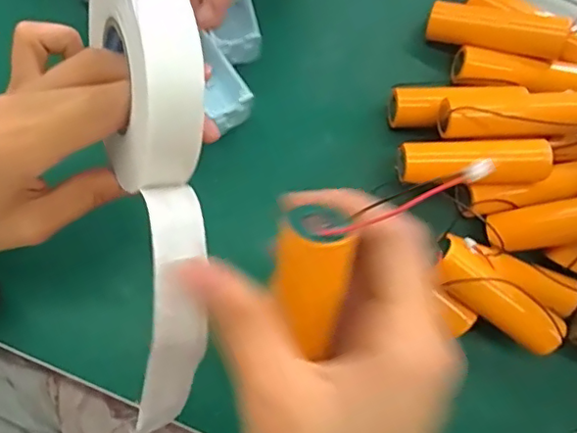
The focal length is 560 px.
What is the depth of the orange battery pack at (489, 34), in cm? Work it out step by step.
Edges: (427, 19), (566, 42)
Physical size ≈ 7.9 cm
Apparent size = √((566 − 427)² + (42 − 19)²) = 141 px
Depth = focal length × physical size / apparent size = 560 × 7.9 / 141 = 31.4 cm
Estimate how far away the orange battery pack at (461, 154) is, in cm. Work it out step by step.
Edges: (397, 161), (554, 161)
Physical size ≈ 8.1 cm
Apparent size = 554 − 397 = 157 px
Depth = focal length × physical size / apparent size = 560 × 8.1 / 157 = 28.9 cm
